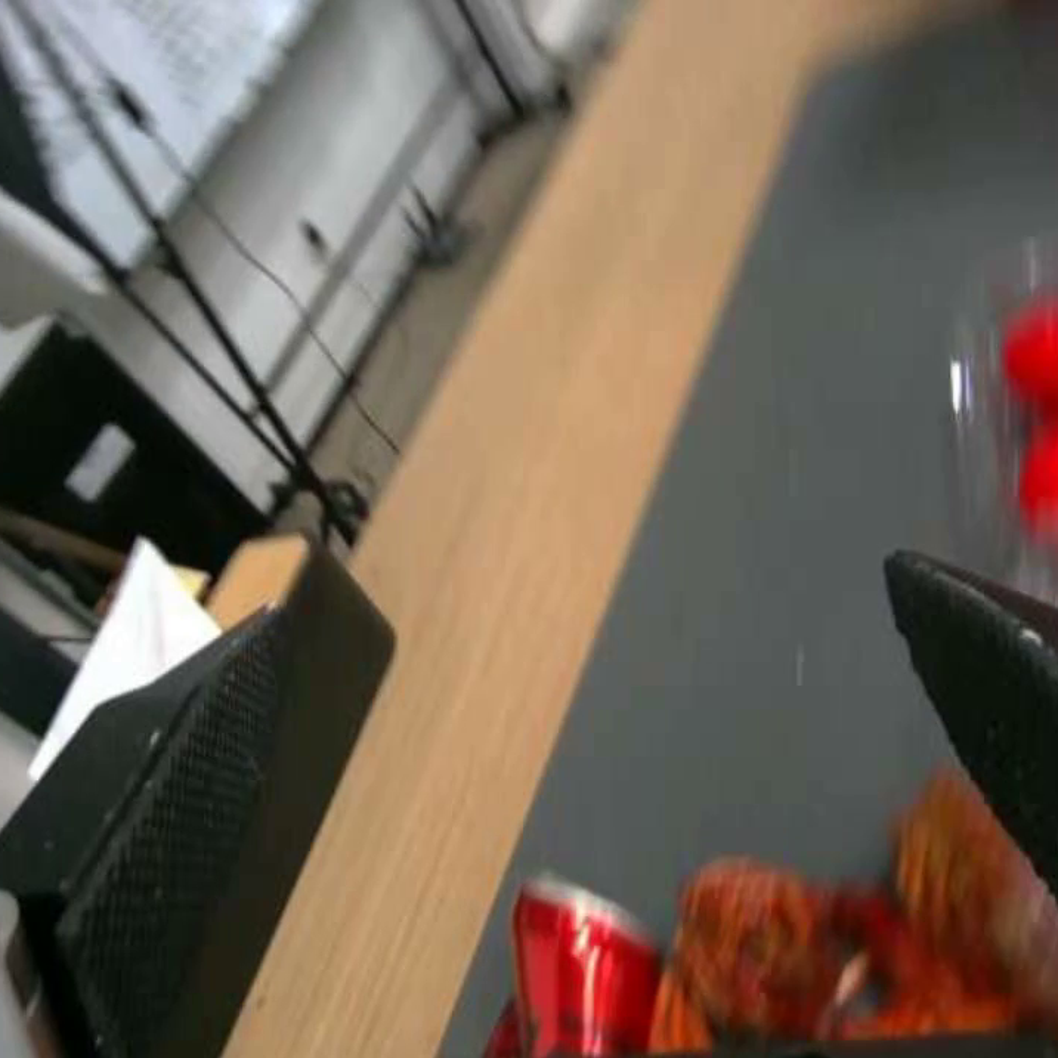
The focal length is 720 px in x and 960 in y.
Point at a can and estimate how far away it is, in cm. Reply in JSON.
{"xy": [575, 975], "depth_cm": 23.3}
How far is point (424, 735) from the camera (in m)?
0.409
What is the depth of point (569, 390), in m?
0.481
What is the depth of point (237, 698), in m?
0.096
